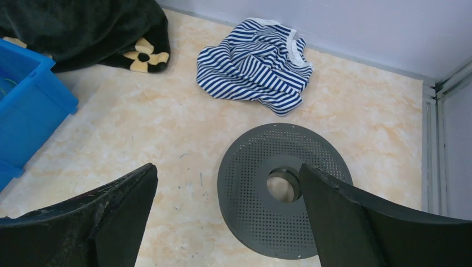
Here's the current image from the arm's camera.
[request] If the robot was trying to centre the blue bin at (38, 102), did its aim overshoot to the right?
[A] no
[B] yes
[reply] [B]
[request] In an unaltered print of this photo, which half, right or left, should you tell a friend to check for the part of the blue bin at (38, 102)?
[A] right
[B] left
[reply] [B]
